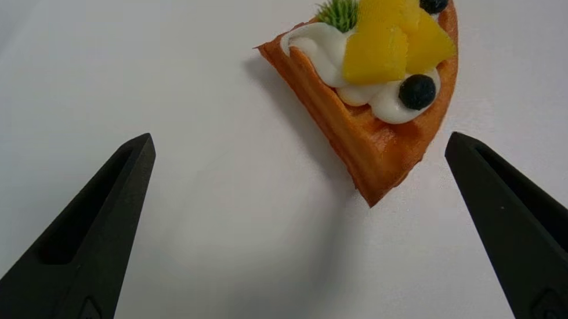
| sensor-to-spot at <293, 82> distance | 16.3 cm |
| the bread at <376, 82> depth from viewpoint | 14.0 cm |
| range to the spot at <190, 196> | 18.3 cm |
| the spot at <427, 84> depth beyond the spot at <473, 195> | 2.9 cm |
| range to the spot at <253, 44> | 19.3 cm |
